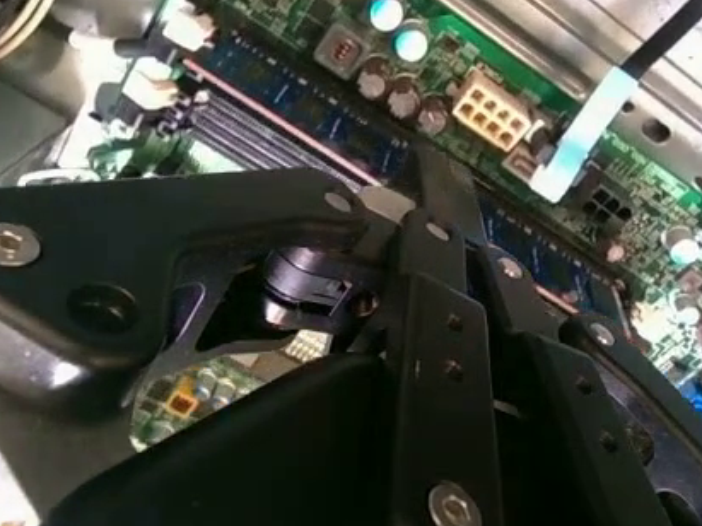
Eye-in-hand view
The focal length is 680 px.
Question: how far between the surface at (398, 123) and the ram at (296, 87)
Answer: roughly 2.9 cm

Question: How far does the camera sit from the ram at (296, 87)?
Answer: roughly 16.2 cm

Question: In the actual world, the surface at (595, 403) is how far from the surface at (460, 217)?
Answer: roughly 5.8 cm

